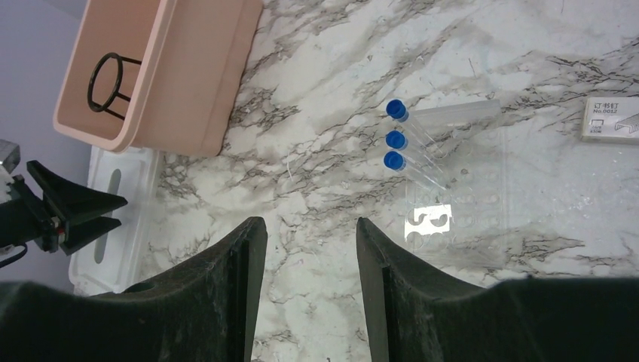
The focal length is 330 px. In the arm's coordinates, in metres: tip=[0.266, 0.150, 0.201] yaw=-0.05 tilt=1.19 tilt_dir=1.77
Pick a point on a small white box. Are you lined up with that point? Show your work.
Small white box: at (611, 117)
Going straight down, the gripper lands at: (424, 244)
Offset right in the picture ≈ 0.147 m
Offset up in the picture ≈ 0.082 m
Picture right, in the arm's axes = (cos(yaw), sin(yaw)) = (cos(-0.05), sin(-0.05)) = (0.999, -0.050)
Picture up, in the arm's axes = (-sin(yaw), cos(yaw)) = (0.050, 0.999)
Move = offset right × picture right + offset up × picture up = 0.147 × (0.999, -0.050) + 0.082 × (0.050, 0.999) = (0.151, 0.075) m
New position = tip + move = (0.266, 0.150) + (0.151, 0.075) = (0.417, 0.225) m
Length of the move = √(0.151² + 0.075²) = 0.169 m
Lined up (within 0.02 m)? 0.169 ≥ 0.02, so no
